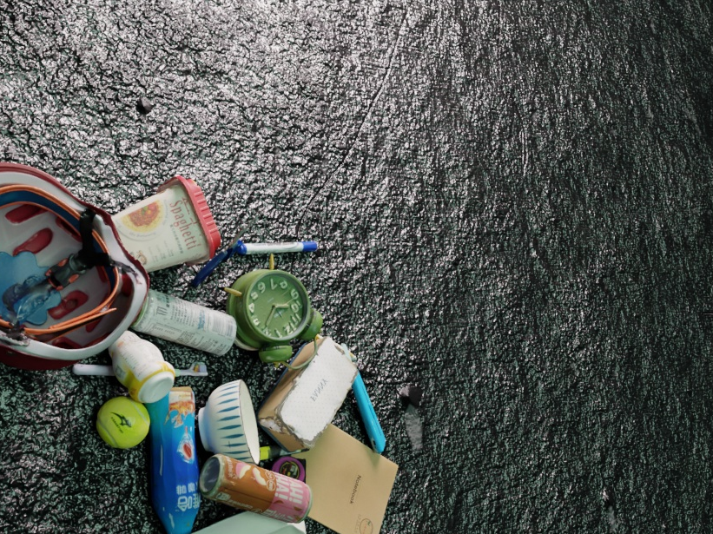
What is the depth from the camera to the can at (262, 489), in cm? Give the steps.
Edges: (200, 471), (311, 506)
True size across the view ≈ 15.0 cm
Apparent size = √((311 - 200)² + (506 - 471)²) = 116 px
Focal length ≈ 800 px
Depth = focal length · true size / apparent size = 800 · 15.0 / 116 = 103.4 cm
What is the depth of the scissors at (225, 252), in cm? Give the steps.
Edges: (250, 223), (191, 286)
True size across the view ≈ 11.8 cm
Apparent size = √((250 - 191)² + (286 - 223)²) = 86 px
Depth = focal length · true size / apparent size = 800 · 11.8 / 86 = 109.8 cm
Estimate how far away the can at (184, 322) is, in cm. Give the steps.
Edges: (142, 309), (236, 338)
True size across the view ≈ 13.1 cm
Apparent size = √((236 - 142)² + (338 - 309)²) = 98 px
Depth = focal length · true size / apparent size = 800 · 13.1 / 98 = 106.9 cm
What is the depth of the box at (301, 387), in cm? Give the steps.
Edges: (345, 346), (276, 442)
True size across the view ≈ 17.4 cm
Apparent size = √((345 - 276)² + (442 - 346)²) = 118 px
Depth = focal length · true size / apparent size = 800 · 17.4 / 118 = 118.0 cm
